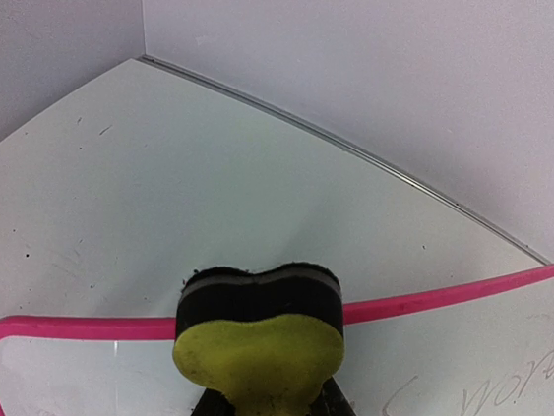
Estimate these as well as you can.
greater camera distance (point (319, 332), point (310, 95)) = Point (310, 95).
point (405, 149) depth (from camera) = 0.497 meters.
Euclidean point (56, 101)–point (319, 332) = 0.634 meters.
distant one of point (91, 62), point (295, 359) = Point (91, 62).
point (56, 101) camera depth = 0.503 meters.
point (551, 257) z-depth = 0.444 meters.
